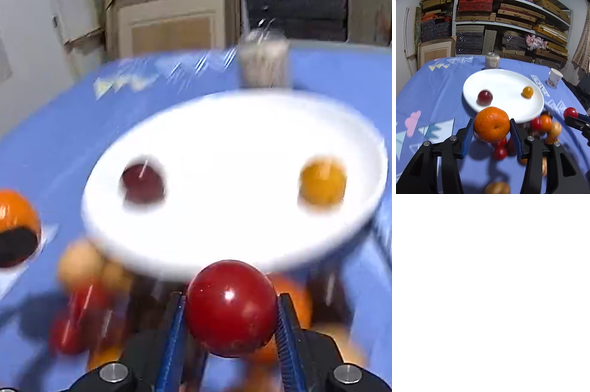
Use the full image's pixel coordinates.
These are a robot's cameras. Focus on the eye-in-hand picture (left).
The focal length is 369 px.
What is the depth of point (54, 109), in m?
0.56
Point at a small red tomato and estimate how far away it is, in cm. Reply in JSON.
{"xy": [231, 309], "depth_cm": 10.9}
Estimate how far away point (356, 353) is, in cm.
16.7
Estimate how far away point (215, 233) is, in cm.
28.0
